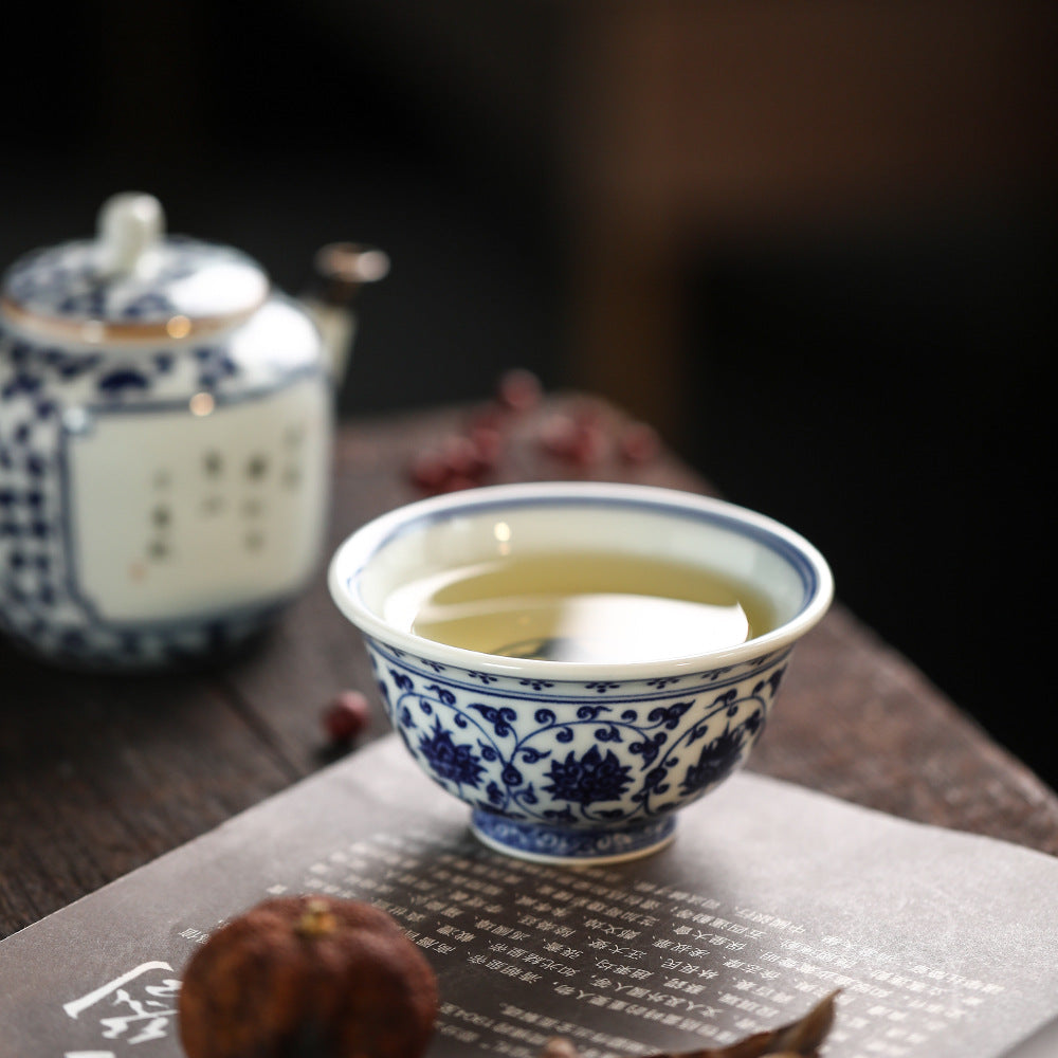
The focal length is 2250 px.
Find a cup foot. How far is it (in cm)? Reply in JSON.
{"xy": [570, 839], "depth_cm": 36.4}
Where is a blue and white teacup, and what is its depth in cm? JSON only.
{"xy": [579, 711], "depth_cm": 33.8}
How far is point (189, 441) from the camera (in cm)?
42.7
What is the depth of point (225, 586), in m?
0.44
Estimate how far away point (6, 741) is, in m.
0.42
